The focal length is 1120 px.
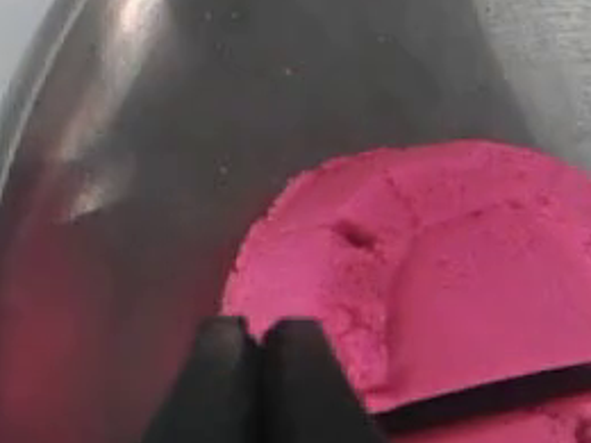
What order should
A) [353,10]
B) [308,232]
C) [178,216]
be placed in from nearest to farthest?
[308,232]
[178,216]
[353,10]

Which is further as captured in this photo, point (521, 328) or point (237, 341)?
point (521, 328)

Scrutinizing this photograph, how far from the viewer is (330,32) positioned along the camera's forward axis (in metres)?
0.20

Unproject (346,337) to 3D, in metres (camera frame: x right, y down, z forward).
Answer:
(0.007, 0.016, 0.157)

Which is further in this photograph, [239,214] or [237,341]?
[239,214]

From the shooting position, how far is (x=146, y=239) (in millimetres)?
179

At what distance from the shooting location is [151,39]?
0.602 ft

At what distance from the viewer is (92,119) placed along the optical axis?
17.5 cm

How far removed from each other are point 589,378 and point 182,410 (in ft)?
0.30

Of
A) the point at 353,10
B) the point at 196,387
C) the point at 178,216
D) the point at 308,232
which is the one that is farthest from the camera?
the point at 353,10

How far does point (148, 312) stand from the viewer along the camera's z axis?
0.18 metres

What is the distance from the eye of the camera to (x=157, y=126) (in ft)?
0.60

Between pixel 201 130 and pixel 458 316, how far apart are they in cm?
5.3

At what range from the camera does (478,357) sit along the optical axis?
16.7cm

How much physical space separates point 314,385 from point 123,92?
91mm

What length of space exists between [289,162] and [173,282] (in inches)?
1.21

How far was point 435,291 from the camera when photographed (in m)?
0.17

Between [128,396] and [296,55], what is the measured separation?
0.221 feet

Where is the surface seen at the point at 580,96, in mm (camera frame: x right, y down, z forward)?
(57, -25, 225)

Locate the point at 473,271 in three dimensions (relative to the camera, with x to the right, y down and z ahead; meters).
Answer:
(0.027, 0.007, 0.171)

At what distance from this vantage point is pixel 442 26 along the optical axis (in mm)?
215

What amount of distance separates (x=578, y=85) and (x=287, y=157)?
0.224 ft
